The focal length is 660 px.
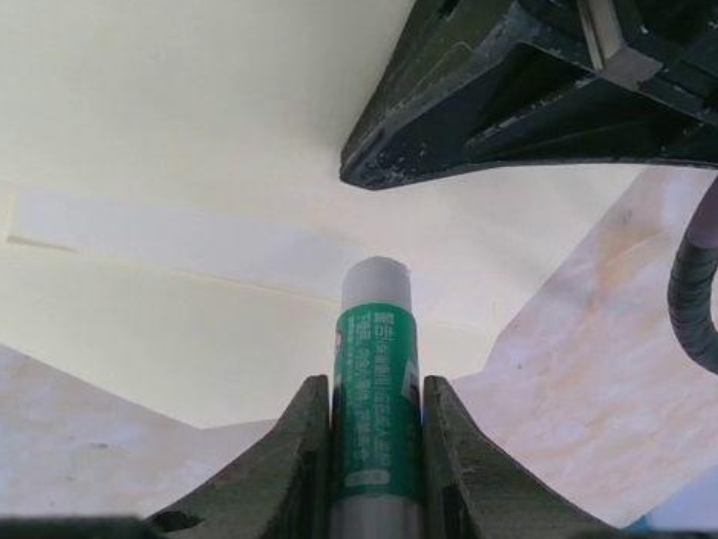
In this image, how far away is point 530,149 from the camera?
6.78 inches

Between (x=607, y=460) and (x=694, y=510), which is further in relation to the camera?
(x=694, y=510)

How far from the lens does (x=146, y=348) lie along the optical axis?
0.23 metres

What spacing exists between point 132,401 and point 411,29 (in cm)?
17.1

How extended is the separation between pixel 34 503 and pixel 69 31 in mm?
211

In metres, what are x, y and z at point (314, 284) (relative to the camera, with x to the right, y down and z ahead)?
(-0.015, 0.005, 0.231)

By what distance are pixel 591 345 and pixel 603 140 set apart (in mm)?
158

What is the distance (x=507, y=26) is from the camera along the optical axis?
4.80 inches

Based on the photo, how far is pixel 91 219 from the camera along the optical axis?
0.19 meters

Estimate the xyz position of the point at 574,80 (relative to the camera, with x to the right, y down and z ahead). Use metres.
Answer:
(0.048, -0.042, 0.146)

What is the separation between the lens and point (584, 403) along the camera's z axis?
0.34 meters

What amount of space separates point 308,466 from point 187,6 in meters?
0.12

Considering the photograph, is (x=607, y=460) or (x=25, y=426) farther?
(x=607, y=460)

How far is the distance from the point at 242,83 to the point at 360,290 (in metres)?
0.06

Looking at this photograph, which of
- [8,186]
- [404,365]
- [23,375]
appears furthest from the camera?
[23,375]

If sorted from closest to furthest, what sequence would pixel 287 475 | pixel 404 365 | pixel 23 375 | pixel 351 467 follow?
pixel 287 475, pixel 351 467, pixel 404 365, pixel 23 375

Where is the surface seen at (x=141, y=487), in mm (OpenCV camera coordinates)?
(-96, 96, 293)

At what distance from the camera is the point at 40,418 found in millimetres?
246

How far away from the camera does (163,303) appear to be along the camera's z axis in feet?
0.72

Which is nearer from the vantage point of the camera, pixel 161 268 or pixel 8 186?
pixel 8 186

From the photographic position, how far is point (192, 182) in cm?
19.2

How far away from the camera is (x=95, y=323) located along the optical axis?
22.1 centimetres

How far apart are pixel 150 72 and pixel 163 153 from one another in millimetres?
23
